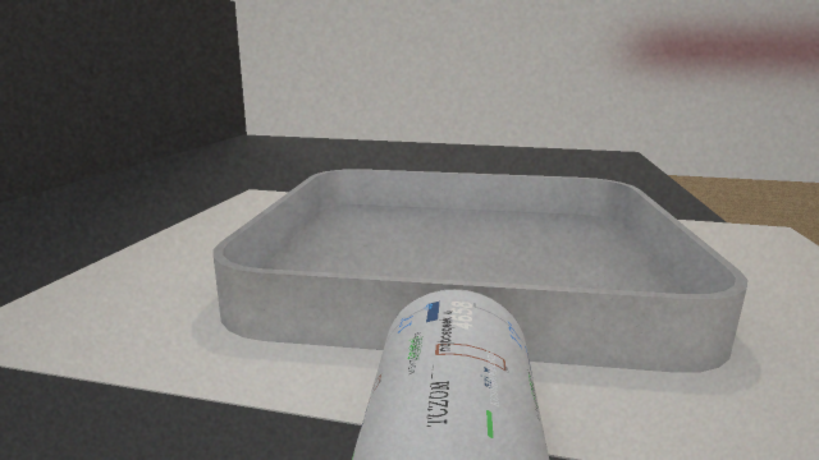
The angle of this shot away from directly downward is 71 deg.
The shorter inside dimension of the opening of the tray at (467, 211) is 28.0 centimetres.
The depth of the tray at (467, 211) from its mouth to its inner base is 3.9 centimetres.
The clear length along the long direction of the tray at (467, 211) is 31.7 centimetres.
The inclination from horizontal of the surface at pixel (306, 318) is 90 deg.
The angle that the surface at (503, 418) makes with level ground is 28 deg.
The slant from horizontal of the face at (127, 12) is 90 deg.
